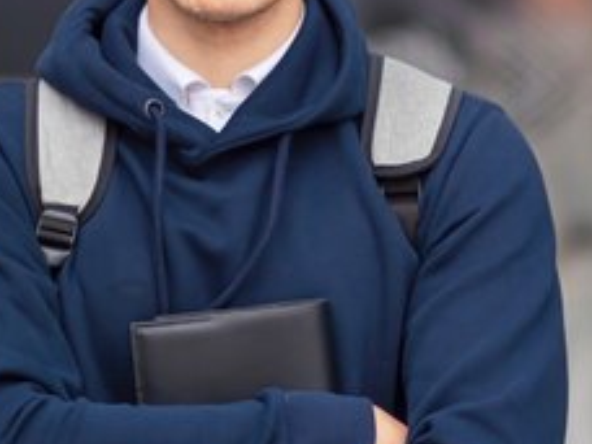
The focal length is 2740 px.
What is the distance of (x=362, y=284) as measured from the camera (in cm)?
259

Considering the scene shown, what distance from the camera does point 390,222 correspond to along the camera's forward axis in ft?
8.51

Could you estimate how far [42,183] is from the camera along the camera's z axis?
259cm

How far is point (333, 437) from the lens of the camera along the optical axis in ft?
8.39

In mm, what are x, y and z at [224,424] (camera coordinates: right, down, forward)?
(-66, 187, 2541)

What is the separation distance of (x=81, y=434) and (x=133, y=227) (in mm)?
199

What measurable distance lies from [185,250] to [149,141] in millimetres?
111

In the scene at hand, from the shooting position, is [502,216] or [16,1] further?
[16,1]

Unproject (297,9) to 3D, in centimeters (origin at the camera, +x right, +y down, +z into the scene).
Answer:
(0, -20, 262)

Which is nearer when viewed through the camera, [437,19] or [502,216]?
[502,216]

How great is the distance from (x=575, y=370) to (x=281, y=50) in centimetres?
884

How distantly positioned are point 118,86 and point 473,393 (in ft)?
1.47

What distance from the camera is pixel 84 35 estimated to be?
104 inches

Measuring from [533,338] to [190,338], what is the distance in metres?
0.35

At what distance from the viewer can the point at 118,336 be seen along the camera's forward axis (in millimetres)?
2623

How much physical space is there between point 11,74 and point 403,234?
971 inches

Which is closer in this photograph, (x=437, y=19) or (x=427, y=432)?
(x=427, y=432)

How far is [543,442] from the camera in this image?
2660 millimetres

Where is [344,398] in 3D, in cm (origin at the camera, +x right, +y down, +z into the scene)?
(5, 17, 259)

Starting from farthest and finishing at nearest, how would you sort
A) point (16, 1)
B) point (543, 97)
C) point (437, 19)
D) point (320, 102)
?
point (16, 1) > point (437, 19) > point (543, 97) > point (320, 102)

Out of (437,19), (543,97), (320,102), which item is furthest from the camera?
(437,19)

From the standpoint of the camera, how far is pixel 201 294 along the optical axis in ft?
8.47

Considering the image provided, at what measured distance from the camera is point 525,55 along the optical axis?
16735mm
